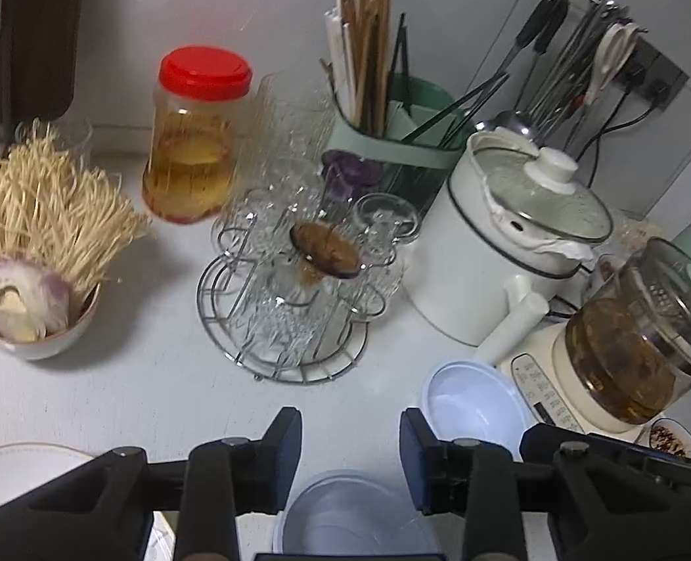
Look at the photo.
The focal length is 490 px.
Estimate how far from the lens the surface at (534,112) is. Give it in m. Answer in JSON. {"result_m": 0.555}
How far is the surface at (483,83) beyond the surface at (625,349) as seen from the camera? Give it in m. Answer in JSON. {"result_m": 0.126}
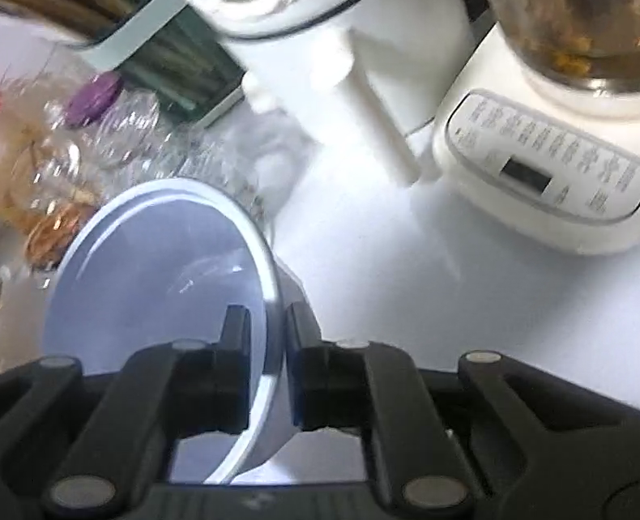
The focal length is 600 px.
Estimate how far from the lens the surface at (433,311) is. Give it in m. Answer in JSON. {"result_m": 0.363}
How far is the surface at (97,89) beyond the surface at (492,375) as seen from the camera? Give it in m. Answer in JSON. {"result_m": 0.326}
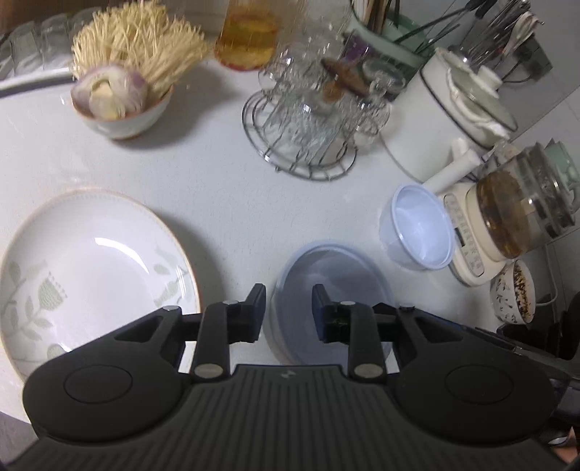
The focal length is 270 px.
Estimate how far from the lens the surface at (180,234) is. Give it in m. Answer in JSON. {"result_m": 0.250}
How far is the surface at (235,161) beyond the surface at (78,209) as seen from the camera? Give it in m. Answer in JSON. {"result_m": 0.125}
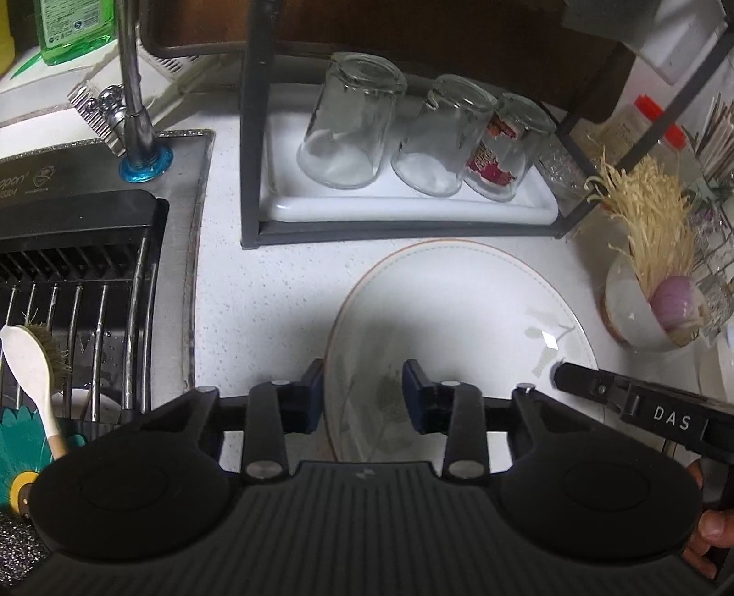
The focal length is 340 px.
Estimate how far from the lens the surface at (260,97) is. Give it in m. Answer in JSON. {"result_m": 0.113}
How far is the surface at (558,106) beyond the surface at (566,328) as seen from the camera? Give it in m. Answer in JSON. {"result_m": 0.043}
